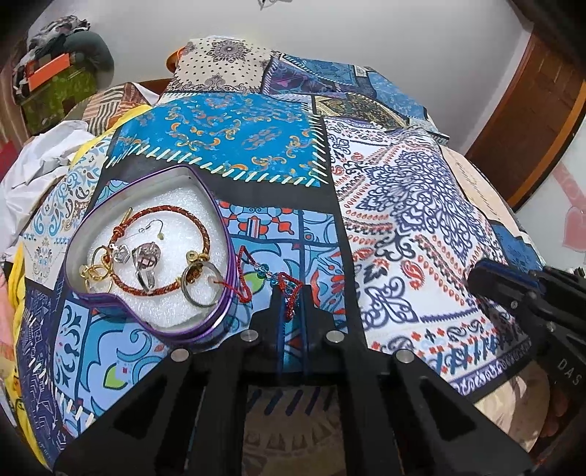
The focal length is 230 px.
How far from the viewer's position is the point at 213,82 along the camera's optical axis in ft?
1.261

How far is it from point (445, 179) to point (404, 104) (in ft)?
1.906

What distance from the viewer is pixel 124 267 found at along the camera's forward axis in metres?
0.090

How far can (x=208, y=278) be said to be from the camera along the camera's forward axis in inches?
3.86

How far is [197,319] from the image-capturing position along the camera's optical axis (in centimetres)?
8.5

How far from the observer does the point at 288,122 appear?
0.238 m

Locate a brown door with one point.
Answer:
(531, 110)

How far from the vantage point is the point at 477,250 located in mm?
132

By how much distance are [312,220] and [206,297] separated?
97 mm

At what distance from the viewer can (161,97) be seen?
0.365 meters

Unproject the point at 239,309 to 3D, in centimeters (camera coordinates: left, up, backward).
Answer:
(3.0, -4.0, -11.7)

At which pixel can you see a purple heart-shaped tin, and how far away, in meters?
(110,298), 0.079 meters

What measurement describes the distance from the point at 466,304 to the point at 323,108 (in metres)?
0.367

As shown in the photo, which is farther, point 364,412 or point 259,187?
point 259,187

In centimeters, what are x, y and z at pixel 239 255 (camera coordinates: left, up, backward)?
(3.3, -1.2, -13.6)

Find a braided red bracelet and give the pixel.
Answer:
(200,229)

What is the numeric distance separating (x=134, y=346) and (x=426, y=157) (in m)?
0.279

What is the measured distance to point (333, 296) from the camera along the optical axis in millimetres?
124

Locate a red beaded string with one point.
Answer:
(289, 293)

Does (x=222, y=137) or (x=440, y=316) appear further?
(x=222, y=137)

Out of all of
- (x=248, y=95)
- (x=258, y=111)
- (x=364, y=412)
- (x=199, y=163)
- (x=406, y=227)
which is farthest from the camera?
(x=248, y=95)
